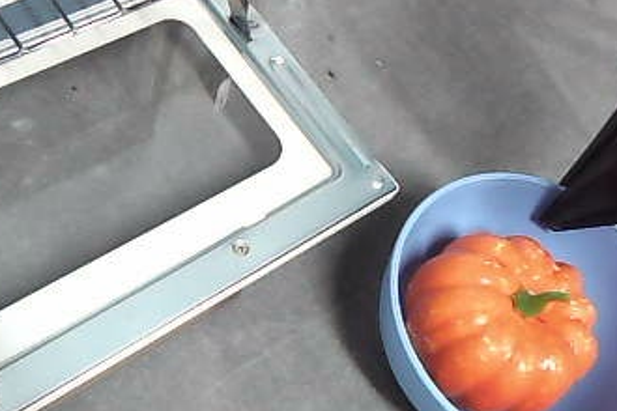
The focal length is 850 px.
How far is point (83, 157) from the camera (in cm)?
40.7
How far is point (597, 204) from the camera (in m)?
0.38
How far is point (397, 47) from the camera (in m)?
0.49
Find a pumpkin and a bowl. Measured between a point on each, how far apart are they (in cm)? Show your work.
Pumpkin: pixel (500, 314), depth ≈ 35.9 cm
Bowl: pixel (616, 408), depth ≈ 37.8 cm
Gap across the image ≈ 7.1 cm
Depth gap = 37.8 - 35.9 = 1.9 cm
Distance = √(gap across the image² + depth gap²) = √(7.1² + 1.9²) = 7.3 cm
